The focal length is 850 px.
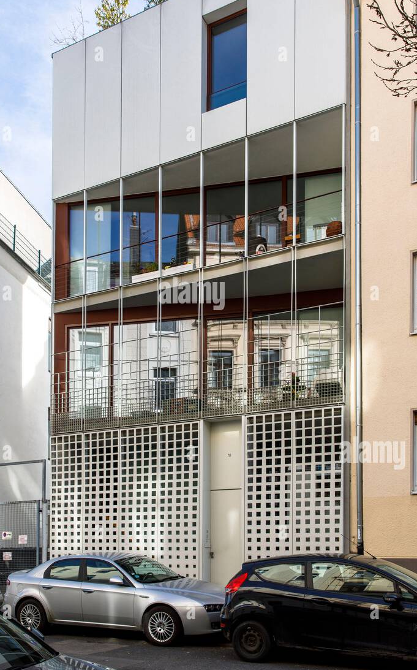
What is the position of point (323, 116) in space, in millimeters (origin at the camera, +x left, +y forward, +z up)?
(-2309, 17064, 4410)

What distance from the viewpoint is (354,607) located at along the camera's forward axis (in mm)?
10613

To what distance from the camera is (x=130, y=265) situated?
20272 mm

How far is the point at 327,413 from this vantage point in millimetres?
16134

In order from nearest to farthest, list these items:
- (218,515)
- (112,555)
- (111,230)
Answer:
(112,555) → (218,515) → (111,230)

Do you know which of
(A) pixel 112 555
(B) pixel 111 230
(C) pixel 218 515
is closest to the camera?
(A) pixel 112 555

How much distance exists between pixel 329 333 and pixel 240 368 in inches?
85.1

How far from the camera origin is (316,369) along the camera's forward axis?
1675 cm

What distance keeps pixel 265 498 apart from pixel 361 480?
2.12 m

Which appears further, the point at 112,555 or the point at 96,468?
the point at 96,468

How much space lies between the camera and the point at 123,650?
12.3 metres

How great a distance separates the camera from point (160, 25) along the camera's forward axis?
19.8m

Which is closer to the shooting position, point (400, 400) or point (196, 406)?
point (400, 400)

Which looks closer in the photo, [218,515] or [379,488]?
[379,488]

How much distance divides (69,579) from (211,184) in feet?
33.8

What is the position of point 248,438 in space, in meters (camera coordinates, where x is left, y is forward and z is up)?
(-0.80, 17.04, -2.07)

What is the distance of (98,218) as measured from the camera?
21.4 meters

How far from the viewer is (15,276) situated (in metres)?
28.9

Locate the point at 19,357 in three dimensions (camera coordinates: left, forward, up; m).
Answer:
(6.35, 28.42, -0.76)

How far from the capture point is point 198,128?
18.9 metres

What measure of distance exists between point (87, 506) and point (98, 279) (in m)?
5.46

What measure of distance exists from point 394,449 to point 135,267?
8.03 metres

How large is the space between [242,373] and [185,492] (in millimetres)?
2830
